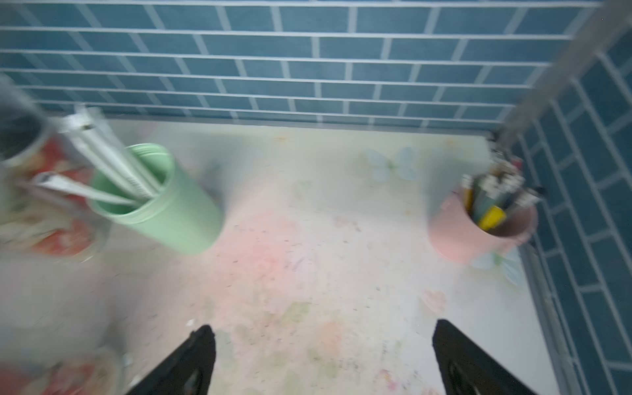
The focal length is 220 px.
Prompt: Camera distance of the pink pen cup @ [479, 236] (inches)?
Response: 11.8

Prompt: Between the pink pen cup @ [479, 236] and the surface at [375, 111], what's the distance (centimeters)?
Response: 32.0

